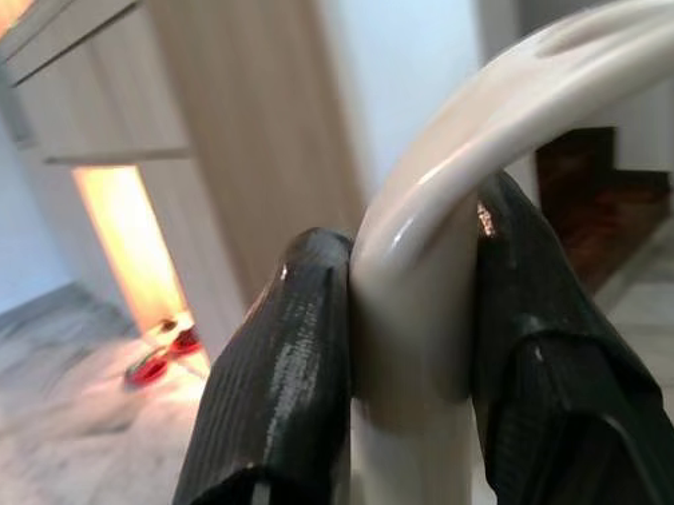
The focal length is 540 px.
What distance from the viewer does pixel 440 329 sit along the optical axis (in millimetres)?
73

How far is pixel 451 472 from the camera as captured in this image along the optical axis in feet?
0.304

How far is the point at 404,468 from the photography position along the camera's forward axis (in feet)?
0.299

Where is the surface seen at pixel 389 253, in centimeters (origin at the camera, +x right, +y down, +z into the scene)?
(0.7, 0.0, 6.8)

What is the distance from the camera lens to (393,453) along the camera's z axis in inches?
3.51

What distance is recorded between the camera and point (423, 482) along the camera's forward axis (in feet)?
0.306

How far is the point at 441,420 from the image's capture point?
0.084 metres

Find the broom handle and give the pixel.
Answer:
(472,156)

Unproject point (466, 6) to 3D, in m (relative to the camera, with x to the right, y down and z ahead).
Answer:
(0.247, -0.473, 1.021)

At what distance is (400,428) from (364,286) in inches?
1.04

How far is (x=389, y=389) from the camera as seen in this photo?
0.262 ft

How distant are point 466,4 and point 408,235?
42.96 inches

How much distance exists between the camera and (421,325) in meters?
0.073
